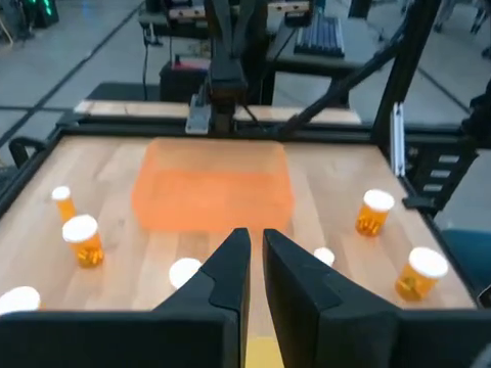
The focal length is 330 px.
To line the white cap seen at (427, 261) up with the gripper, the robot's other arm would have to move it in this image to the left.
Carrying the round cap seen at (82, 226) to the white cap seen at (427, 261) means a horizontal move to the right in the frame.
